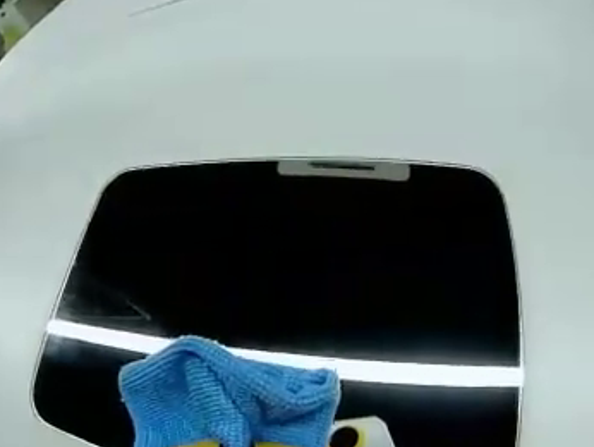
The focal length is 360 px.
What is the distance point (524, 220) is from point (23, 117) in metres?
0.47

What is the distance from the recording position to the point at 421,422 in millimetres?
115

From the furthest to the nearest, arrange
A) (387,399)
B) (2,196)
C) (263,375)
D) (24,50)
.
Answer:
(24,50) → (2,196) → (387,399) → (263,375)

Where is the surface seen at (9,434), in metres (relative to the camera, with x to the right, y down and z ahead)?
(-0.155, 0.113, 0.125)

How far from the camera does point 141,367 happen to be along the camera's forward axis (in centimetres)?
10.7

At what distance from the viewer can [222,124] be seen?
0.745 feet

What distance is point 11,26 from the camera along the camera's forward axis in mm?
2413

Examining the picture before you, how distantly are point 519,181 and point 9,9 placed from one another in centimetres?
412.2

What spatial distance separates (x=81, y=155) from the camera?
0.24m

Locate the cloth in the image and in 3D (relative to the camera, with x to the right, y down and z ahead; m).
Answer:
(224, 401), at (-0.020, 0.052, 0.096)

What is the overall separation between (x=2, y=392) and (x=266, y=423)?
17.0cm

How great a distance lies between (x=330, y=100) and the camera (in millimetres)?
225

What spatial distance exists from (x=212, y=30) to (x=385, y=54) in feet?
0.57

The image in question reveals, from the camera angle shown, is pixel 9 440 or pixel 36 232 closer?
pixel 9 440

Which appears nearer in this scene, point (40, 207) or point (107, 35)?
point (40, 207)

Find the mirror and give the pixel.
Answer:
(301,277)

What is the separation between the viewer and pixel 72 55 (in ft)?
1.26

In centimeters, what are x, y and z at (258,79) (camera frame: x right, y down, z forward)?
(-2.4, -10.6, 25.1)

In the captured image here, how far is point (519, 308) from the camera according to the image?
133 millimetres
